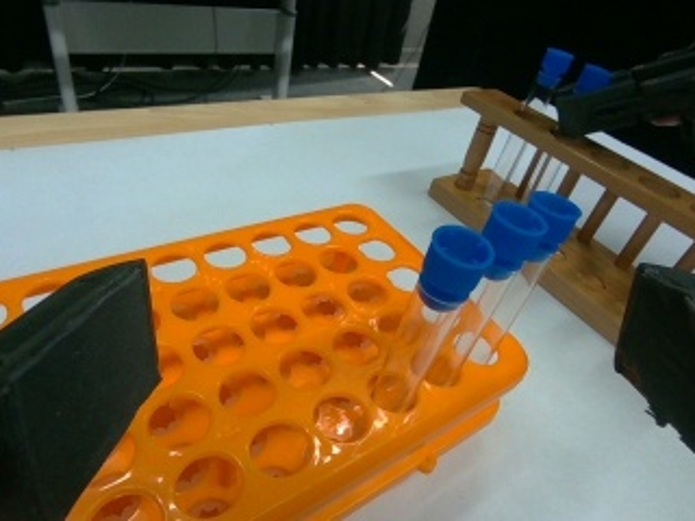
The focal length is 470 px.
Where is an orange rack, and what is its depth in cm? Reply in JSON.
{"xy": [259, 439], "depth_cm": 14.6}
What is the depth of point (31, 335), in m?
0.060
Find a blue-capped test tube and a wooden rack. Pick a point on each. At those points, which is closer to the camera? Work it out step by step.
Blue-capped test tube: at (461, 252), depth ≈ 12.4 cm
Wooden rack: at (585, 278), depth ≈ 30.0 cm
Compare the depths: 12.4 < 30.0
Closer to the camera: blue-capped test tube
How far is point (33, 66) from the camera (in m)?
1.826
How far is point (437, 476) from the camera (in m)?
0.195
